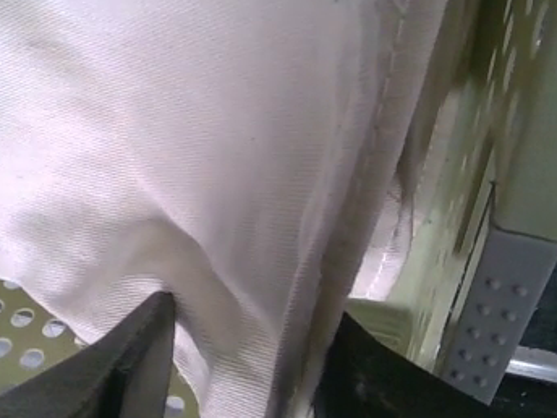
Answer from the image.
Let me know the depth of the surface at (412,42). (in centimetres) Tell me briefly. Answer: The surface at (412,42) appears at a camera distance of 11.1cm.
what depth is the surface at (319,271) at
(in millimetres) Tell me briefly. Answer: In camera coordinates, the surface at (319,271) has a depth of 117mm.
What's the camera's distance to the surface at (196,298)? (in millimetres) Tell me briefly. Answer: The camera is separated from the surface at (196,298) by 143mm.
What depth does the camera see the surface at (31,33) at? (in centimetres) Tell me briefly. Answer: Looking through the camera, the surface at (31,33) is about 14.7cm away.
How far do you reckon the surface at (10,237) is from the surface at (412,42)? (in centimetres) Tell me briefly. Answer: Going straight from the surface at (10,237) to the surface at (412,42) covers 13.1cm.
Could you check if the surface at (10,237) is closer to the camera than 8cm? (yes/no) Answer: No
